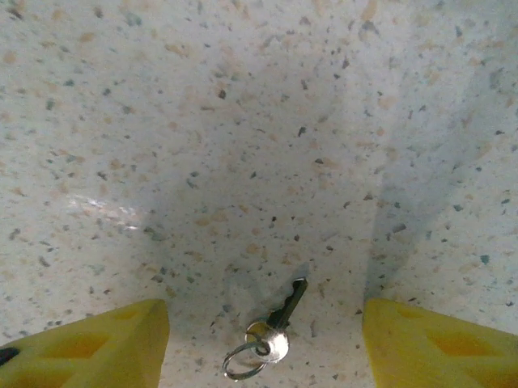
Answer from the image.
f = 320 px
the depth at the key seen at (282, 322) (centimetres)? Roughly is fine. 10 cm
